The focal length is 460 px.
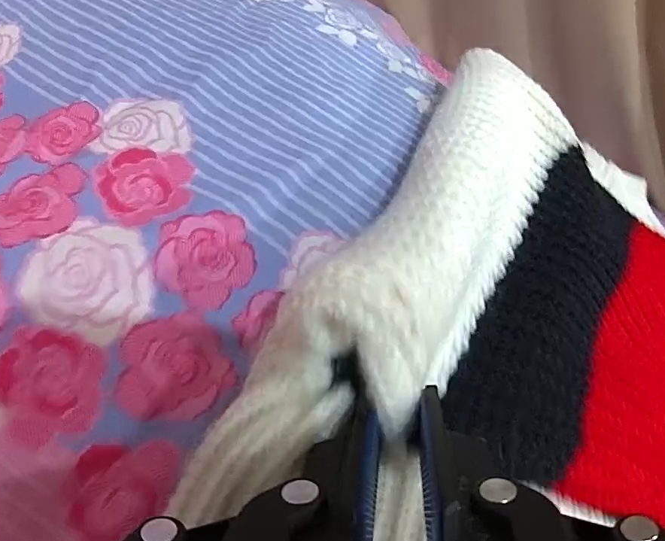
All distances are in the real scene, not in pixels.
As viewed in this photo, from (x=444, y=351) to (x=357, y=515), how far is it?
0.210ft

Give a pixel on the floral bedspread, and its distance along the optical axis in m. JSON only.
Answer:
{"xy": [45, 216], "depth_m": 0.115}

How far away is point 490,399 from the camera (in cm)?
12.9

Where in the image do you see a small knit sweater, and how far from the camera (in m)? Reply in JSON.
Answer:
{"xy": [647, 366], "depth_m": 0.154}

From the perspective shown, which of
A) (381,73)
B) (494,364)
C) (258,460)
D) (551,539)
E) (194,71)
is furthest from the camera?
(381,73)

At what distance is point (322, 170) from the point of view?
0.535 feet

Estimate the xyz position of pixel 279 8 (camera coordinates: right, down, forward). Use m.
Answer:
(-0.031, -0.132, 0.209)

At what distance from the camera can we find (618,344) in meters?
0.154

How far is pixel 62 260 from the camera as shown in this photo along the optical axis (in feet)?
0.362

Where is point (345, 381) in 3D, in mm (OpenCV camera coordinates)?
(3, 27, 110)

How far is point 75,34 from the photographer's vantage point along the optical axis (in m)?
0.158

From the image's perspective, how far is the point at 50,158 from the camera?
0.410 ft

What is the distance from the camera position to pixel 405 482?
0.111 meters

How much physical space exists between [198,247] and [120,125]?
0.181 feet

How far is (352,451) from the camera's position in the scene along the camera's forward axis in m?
0.092

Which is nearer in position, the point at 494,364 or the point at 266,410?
the point at 266,410

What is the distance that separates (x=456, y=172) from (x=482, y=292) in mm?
43

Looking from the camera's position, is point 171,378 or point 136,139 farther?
point 136,139

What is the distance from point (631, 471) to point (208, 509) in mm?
144
